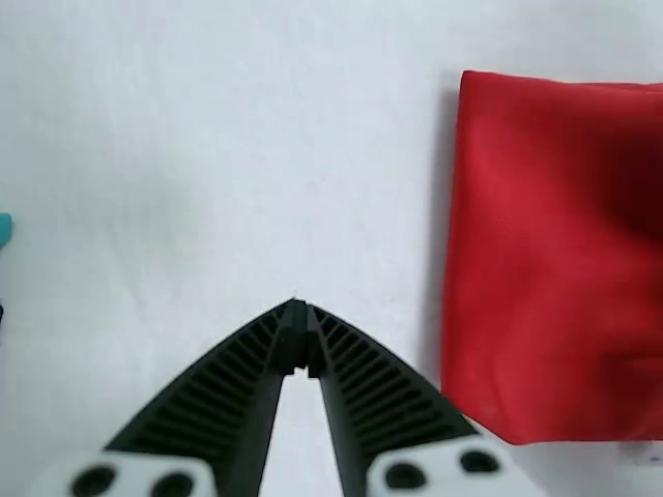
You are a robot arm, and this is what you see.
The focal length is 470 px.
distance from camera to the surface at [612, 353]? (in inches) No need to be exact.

Maybe 8 inches.

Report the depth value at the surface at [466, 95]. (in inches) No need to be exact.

Approximately 8 inches.

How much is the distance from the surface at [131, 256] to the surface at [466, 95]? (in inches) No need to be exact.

That's roughly 6 inches.

